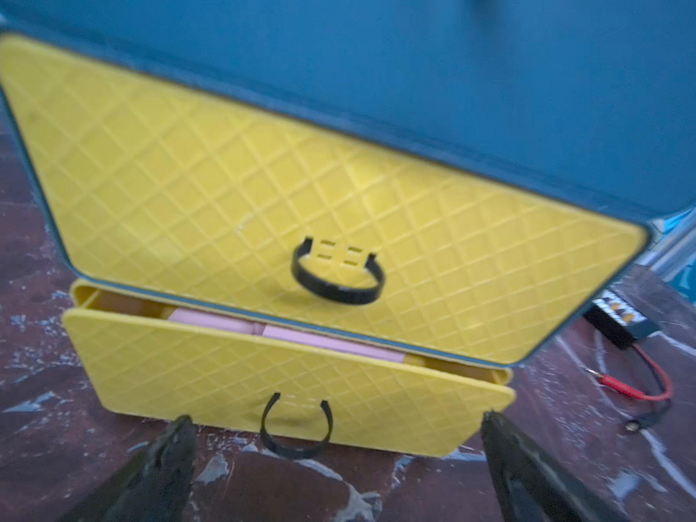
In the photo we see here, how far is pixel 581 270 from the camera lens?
0.332 ft

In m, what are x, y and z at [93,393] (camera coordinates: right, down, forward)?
(-0.132, 0.064, 0.147)

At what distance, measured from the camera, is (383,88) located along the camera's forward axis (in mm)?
69

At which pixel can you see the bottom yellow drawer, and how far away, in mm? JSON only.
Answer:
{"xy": [239, 388], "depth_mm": 128}

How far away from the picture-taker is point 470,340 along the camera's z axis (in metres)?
0.123

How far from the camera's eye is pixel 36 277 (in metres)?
0.183

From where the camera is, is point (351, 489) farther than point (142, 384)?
Yes

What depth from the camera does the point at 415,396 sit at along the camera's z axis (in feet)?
0.436

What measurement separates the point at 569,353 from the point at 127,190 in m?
0.357

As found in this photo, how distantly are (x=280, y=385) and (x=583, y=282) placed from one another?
12.2 centimetres

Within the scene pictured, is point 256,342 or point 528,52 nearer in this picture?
point 528,52

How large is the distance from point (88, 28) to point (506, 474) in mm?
147

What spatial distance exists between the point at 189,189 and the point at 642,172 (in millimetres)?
126

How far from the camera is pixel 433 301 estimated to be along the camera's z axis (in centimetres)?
11.0

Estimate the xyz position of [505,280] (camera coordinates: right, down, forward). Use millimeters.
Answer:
(55, 7, 105)

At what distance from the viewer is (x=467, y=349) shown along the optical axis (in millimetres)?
126

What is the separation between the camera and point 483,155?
7.9 centimetres

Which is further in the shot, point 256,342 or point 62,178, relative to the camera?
point 256,342
